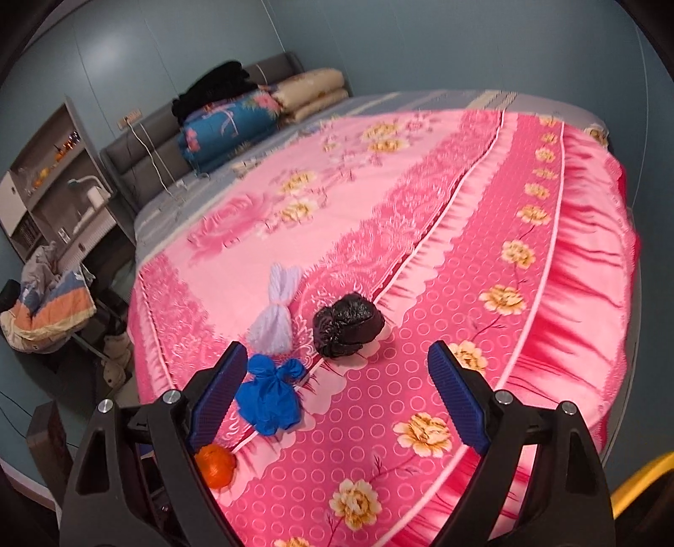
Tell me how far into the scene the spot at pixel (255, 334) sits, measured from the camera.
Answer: Roughly 29.5 cm
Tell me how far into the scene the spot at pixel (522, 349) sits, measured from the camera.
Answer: Roughly 20.7 cm
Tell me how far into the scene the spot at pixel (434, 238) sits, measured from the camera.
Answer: Roughly 36.1 cm
